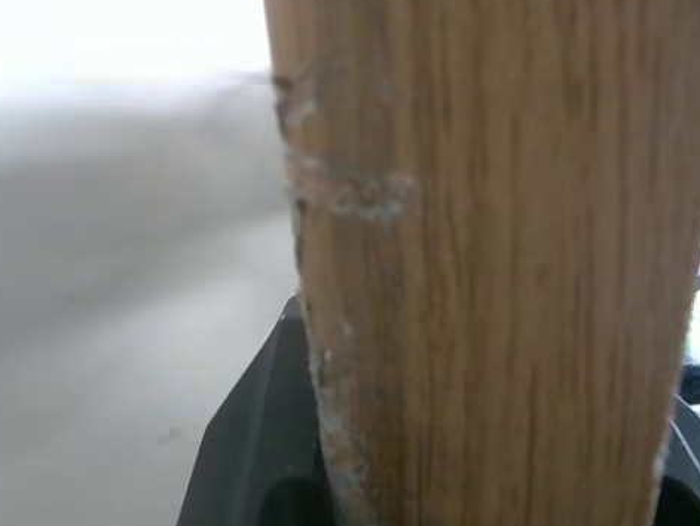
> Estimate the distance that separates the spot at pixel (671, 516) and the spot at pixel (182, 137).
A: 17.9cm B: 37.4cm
A
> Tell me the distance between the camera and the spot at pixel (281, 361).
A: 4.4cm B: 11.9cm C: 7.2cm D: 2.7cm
C
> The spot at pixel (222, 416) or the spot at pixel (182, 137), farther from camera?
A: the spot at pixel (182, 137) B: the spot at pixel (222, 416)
A
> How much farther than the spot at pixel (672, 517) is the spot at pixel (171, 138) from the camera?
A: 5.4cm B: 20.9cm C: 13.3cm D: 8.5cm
C
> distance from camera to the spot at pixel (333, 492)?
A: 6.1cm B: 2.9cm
A
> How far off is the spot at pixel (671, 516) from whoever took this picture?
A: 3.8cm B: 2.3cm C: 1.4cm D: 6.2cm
D
